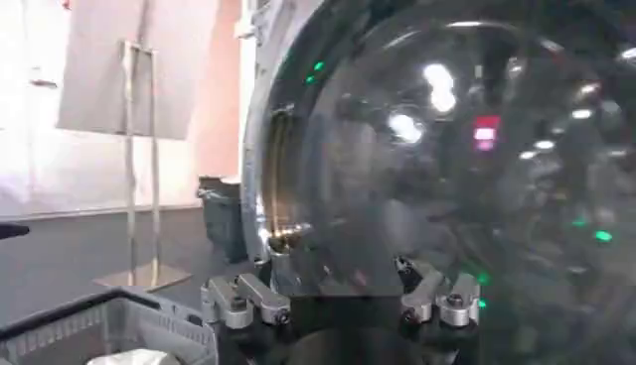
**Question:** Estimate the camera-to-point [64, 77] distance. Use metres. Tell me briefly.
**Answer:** Looks like 1.20m.

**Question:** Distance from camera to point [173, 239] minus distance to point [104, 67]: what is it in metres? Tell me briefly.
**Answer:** The gap is 0.83m.

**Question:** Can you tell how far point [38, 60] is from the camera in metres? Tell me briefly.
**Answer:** It's roughly 2.60m from the lens.

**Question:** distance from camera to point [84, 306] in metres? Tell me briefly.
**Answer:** Depth: 0.74m.

